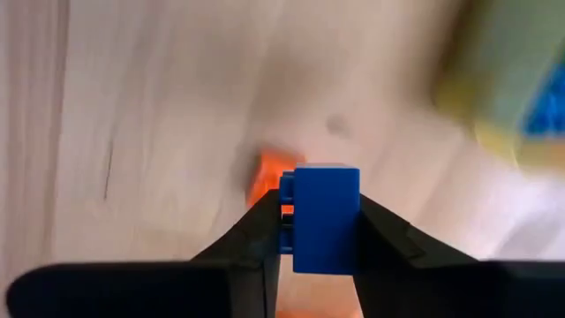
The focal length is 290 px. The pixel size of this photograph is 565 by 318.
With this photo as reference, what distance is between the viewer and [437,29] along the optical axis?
0.157m

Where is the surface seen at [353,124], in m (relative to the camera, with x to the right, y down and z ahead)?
(0.043, -0.021, 0.173)

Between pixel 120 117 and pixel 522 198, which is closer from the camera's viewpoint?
pixel 120 117

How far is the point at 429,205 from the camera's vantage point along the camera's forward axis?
0.679 ft

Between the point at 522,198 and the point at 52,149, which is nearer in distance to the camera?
the point at 52,149

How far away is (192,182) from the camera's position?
175mm

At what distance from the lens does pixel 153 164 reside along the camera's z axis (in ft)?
0.546

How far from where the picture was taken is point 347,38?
152 mm

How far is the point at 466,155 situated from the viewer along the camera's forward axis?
7.61 inches

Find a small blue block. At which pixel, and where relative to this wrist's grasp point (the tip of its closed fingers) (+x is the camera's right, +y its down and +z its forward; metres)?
[326, 217], offset (0.002, -0.002, -0.027)

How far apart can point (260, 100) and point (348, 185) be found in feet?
0.306

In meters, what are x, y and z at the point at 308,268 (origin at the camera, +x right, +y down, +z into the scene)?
(0.008, 0.031, 0.083)

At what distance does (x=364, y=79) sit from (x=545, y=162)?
150mm

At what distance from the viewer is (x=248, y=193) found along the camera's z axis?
18.2cm

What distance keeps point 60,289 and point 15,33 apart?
0.155m

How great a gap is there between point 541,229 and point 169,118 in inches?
11.67

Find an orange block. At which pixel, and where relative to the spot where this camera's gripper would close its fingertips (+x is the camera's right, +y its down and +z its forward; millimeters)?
(267,177), offset (-19, -8, 59)

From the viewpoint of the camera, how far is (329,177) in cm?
8.2
